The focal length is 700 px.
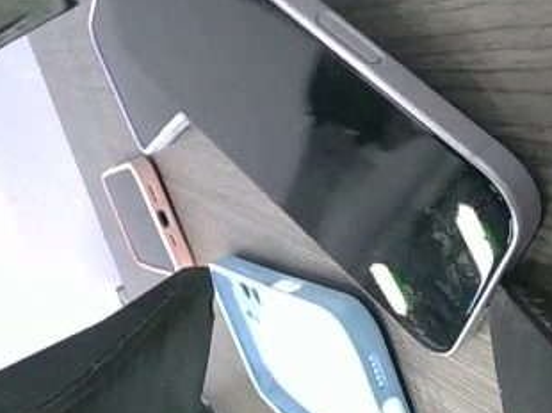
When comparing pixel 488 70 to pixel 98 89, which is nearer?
pixel 488 70

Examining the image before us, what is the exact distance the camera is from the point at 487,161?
122 mm

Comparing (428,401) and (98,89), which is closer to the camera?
(428,401)

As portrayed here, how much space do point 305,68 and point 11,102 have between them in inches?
28.11

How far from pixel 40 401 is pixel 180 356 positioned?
4.5 cm

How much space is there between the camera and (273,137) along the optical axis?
0.588 ft

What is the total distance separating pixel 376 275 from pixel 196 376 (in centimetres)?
5.3

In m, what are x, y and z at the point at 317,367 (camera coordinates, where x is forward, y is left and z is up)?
(0.274, -0.017, -0.063)

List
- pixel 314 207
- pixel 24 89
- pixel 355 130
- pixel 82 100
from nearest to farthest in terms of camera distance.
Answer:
pixel 355 130
pixel 314 207
pixel 82 100
pixel 24 89

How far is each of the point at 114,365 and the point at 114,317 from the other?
21 mm

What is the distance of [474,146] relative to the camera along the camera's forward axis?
123mm

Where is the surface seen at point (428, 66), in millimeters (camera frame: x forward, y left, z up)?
(142, -32, 29)

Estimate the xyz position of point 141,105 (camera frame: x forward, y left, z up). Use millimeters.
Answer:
(348, 64, 49)

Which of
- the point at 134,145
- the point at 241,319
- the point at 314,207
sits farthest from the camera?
the point at 134,145

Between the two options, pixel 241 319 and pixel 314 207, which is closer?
pixel 314 207

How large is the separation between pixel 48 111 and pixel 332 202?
0.707m

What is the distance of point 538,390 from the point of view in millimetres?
105

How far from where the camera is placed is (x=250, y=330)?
351 mm

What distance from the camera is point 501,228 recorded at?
0.406 ft

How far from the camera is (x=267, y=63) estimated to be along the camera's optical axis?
0.161 meters

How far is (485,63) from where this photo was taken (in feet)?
0.411

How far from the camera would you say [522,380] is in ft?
0.381

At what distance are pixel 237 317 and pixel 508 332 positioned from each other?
232 mm
